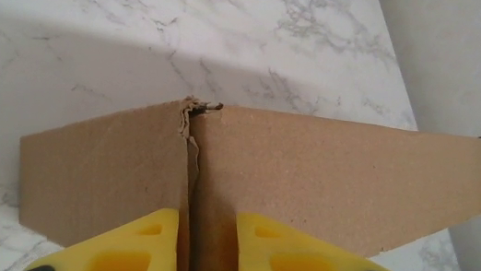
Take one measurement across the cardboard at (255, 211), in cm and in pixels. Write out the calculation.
True size ≈ 20.9 cm
Edges: (20, 179), (422, 235)
Size in pixels = √((422 - 20)² + (235 - 179)²) = 406 px
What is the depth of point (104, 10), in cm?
28.5
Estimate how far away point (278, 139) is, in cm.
10.8
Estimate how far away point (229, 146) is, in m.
0.095
